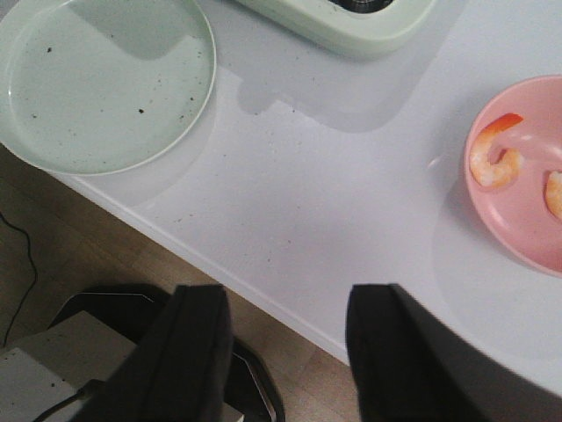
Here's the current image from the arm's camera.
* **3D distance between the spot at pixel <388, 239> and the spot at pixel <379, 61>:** 15cm.
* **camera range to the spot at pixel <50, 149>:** 34cm.
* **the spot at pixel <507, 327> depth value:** 31cm.
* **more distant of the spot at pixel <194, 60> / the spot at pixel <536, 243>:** The spot at pixel <194, 60>.
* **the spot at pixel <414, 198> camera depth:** 33cm.
